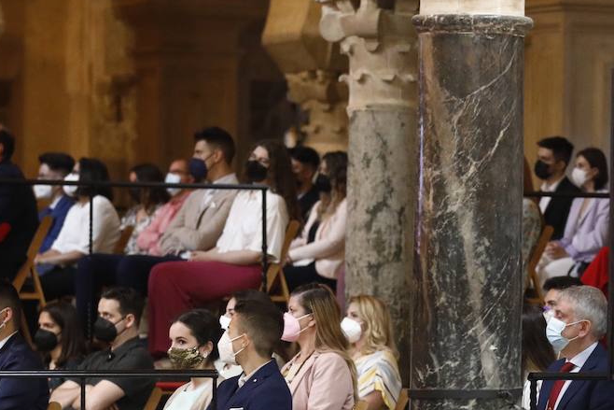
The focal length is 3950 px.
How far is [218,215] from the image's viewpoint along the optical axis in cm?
2004

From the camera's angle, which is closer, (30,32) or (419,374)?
(419,374)

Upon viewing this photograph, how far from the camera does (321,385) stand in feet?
47.7

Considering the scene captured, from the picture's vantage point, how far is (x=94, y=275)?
779 inches

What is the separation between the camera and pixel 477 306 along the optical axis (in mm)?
11610

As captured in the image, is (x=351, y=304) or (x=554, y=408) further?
(x=351, y=304)

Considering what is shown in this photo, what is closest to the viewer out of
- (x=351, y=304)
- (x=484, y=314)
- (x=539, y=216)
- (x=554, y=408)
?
(x=484, y=314)

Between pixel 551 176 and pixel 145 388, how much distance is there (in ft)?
16.1

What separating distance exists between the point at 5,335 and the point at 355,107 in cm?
404

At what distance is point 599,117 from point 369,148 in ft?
14.9

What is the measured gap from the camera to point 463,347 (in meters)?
11.6

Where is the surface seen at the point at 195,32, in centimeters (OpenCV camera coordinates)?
(-83, -129, 2968)

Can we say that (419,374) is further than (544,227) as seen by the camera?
No

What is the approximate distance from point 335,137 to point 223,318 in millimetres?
9310

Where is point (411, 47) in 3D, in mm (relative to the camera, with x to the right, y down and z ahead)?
(494, -742, 18608)

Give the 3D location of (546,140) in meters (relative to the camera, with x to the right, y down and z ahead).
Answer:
(1.22, -0.33, 20.14)

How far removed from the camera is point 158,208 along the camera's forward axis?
21.6 m

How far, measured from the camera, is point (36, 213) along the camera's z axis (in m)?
20.3

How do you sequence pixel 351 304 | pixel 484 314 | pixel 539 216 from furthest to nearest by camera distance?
1. pixel 539 216
2. pixel 351 304
3. pixel 484 314

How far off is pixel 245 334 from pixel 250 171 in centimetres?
695

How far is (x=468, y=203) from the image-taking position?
1158 centimetres

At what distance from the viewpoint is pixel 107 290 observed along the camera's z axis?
17.0 metres

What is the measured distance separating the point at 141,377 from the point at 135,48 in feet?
48.3
